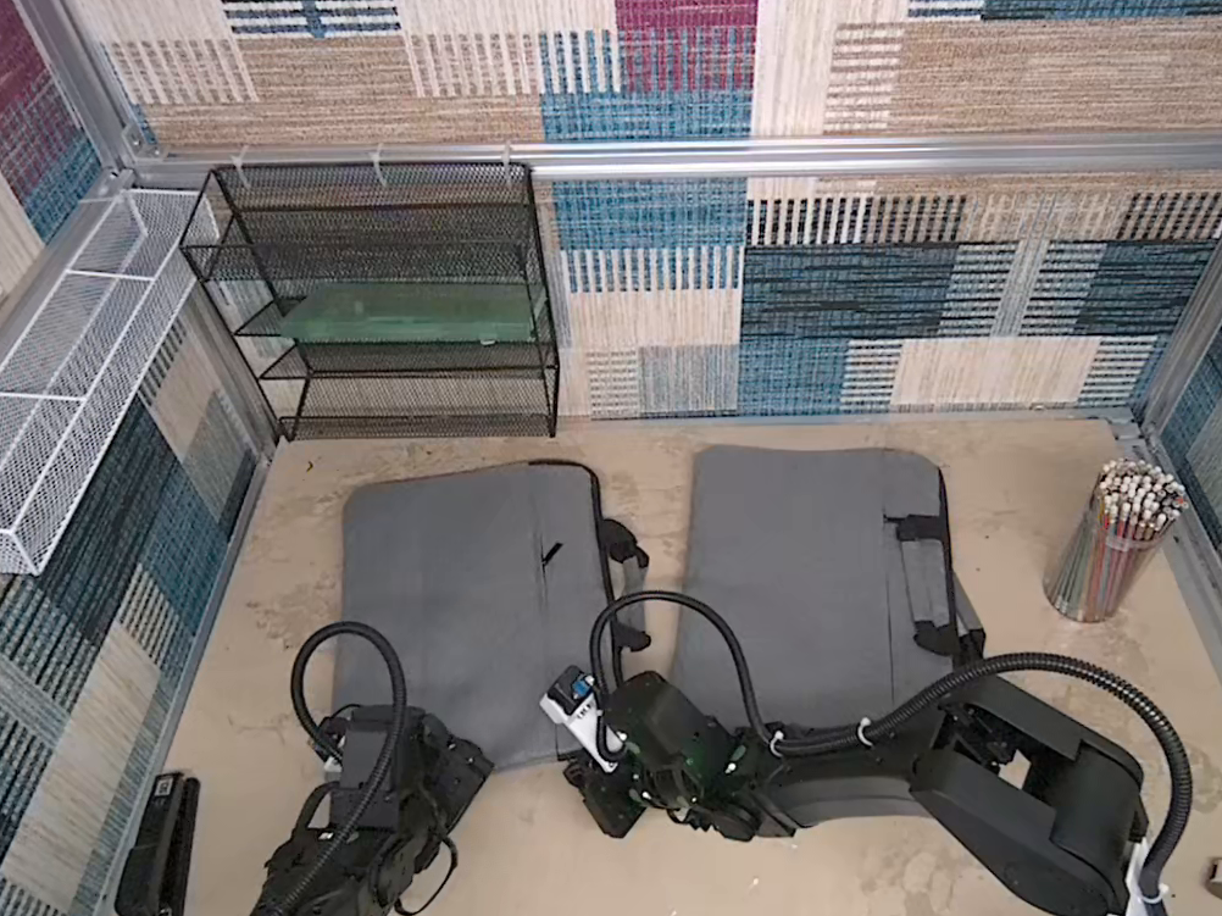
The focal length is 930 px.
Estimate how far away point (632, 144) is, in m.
0.97
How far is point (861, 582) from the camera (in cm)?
102.8
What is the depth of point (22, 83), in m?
0.82
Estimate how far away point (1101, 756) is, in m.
0.54
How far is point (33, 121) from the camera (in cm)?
83.2
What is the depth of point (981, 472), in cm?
120.7
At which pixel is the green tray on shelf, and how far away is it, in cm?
(416, 315), 95.1 cm
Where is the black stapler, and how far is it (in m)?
(172, 820), 0.876 m
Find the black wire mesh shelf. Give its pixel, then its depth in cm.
(372, 299), 99.6 cm
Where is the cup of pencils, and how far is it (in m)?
(1132, 505), 0.900 m
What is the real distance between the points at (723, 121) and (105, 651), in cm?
82.2
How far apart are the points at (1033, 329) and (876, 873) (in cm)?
69.9
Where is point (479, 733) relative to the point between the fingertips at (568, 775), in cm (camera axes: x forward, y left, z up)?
1.7, 9.2, 3.7
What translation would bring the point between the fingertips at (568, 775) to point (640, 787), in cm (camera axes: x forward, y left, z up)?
-11.9, -7.6, 2.3
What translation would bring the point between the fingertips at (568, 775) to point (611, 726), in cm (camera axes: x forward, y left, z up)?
-17.8, -5.5, 8.9
